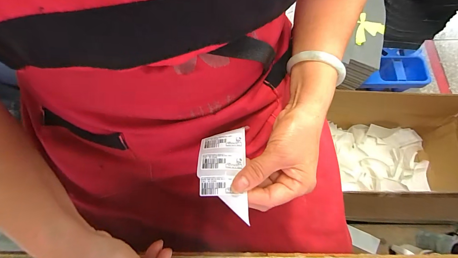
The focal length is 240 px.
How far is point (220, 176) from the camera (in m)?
0.253
